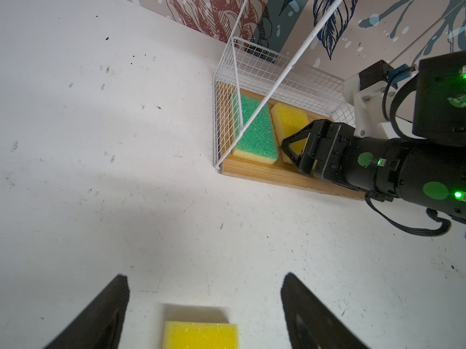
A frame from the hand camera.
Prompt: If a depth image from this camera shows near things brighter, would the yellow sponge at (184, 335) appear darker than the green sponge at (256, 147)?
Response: No

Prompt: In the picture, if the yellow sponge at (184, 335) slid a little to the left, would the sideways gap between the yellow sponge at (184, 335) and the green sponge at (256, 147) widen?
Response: Yes

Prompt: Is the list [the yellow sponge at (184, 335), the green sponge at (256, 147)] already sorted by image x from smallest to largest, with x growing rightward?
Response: Yes

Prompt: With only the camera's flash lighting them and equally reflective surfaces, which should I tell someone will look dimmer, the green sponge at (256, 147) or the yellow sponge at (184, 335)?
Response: The green sponge

